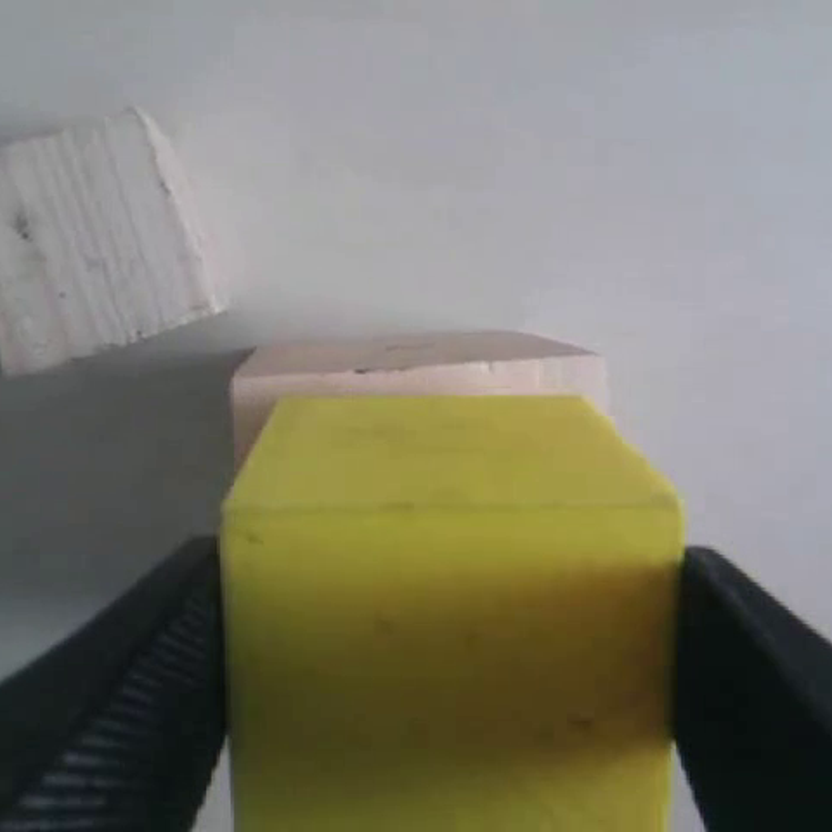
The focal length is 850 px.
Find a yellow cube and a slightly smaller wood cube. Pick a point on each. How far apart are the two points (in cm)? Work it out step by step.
Yellow cube: at (449, 564), depth ≈ 10.9 cm
Slightly smaller wood cube: at (446, 363), depth ≈ 18.2 cm
Difference across the image ≈ 2.7 cm
Depth difference = 18.2 - 10.9 = 7.3 cm
Total distance = √(difference across the image² + depth difference²) = √(2.7² + 7.3²) = 7.8 cm
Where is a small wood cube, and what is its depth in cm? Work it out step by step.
Location: (71, 224)
Opposite edges: (41, 137), (112, 346)
Apparent size = √((112 - 41)² + (346 - 137)²) = 221 px
True size ≈ 4.8 cm
Distance from the camera = focal length × true size / apparent size = 850 × 4.8 / 221 = 18.5 cm
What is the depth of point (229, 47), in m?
0.239
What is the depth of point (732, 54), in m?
0.259
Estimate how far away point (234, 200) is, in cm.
24.3
